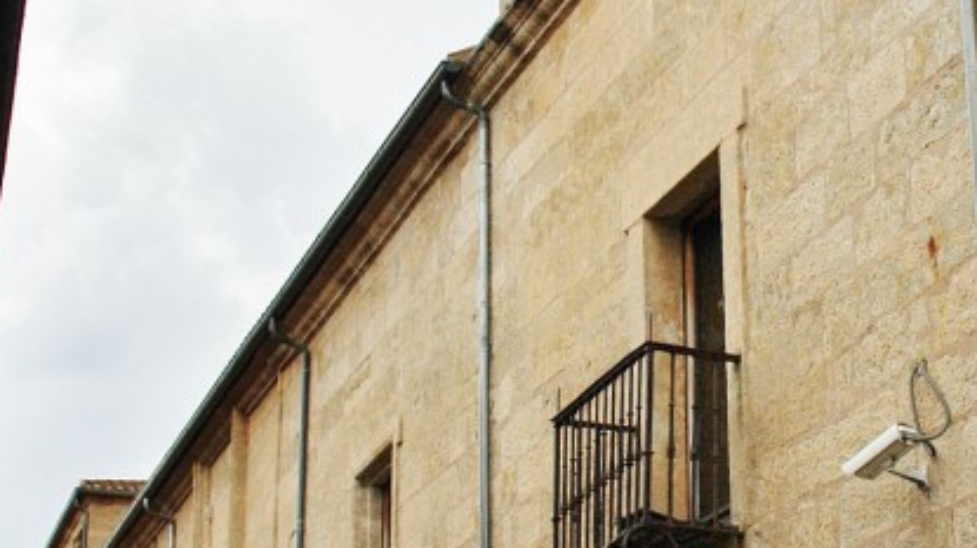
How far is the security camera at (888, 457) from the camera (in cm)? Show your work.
Opposite edges: (845, 460), (929, 459)
Physical size ≈ 28.9 cm
Size in pixels = √((929 - 845)² + (460 - 459)²) = 84 px
Focal length ≈ 2140 px
Distance = focal length × physical size / size in pixels = 2140 × 28.9 / 84 = 736.3 cm
